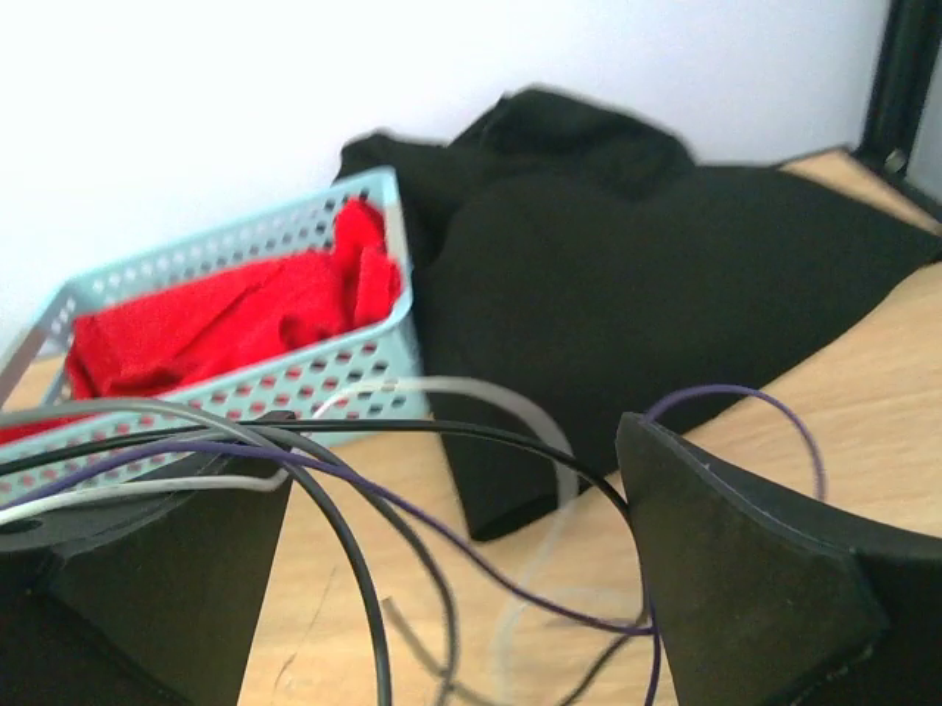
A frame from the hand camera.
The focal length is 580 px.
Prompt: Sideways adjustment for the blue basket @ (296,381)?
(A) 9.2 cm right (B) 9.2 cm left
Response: (B) 9.2 cm left

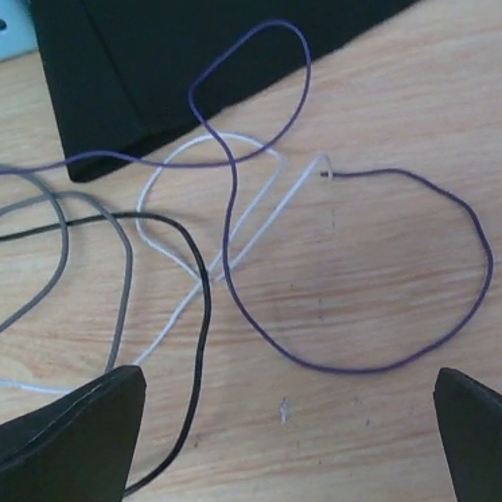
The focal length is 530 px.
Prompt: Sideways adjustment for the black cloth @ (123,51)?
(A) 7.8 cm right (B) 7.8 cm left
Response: (B) 7.8 cm left

